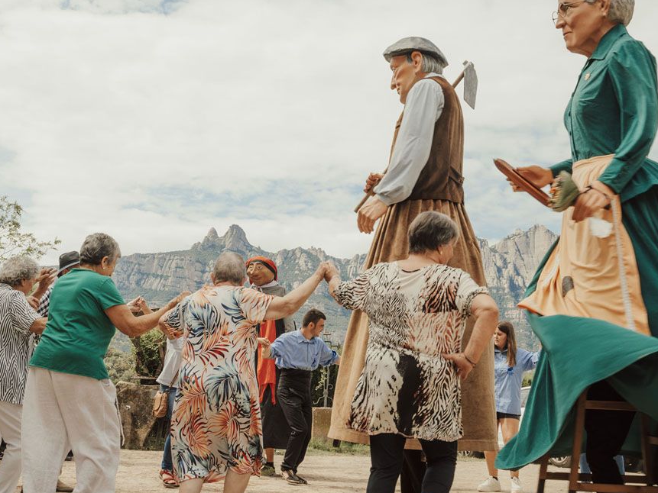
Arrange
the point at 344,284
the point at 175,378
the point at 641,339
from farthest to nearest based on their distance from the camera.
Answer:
the point at 175,378 → the point at 344,284 → the point at 641,339

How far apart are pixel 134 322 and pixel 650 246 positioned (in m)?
2.84

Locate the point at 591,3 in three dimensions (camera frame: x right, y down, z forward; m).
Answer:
(1.29, -1.19, 3.95)

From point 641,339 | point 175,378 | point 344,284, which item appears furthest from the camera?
point 175,378

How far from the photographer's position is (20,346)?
219 inches

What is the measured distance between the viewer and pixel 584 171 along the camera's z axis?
12.7 ft

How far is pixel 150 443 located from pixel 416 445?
8.44 metres

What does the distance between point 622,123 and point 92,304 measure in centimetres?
308

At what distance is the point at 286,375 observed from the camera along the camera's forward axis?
30.6 ft

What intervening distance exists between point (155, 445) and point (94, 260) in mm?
8049

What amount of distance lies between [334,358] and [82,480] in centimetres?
532

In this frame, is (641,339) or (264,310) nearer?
(641,339)

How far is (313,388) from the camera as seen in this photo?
22102mm

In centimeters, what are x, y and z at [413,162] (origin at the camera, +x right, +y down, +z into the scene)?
(48, -48, 457)

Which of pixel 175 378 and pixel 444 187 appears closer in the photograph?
pixel 444 187

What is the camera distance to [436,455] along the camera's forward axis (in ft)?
12.5

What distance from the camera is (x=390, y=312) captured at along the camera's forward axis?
12.6ft

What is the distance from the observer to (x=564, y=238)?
13.2ft

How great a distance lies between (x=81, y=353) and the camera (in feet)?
15.3

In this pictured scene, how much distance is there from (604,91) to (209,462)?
8.94 ft

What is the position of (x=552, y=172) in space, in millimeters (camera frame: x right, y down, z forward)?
(1129, -377, 4080)

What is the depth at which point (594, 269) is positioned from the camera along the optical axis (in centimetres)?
375
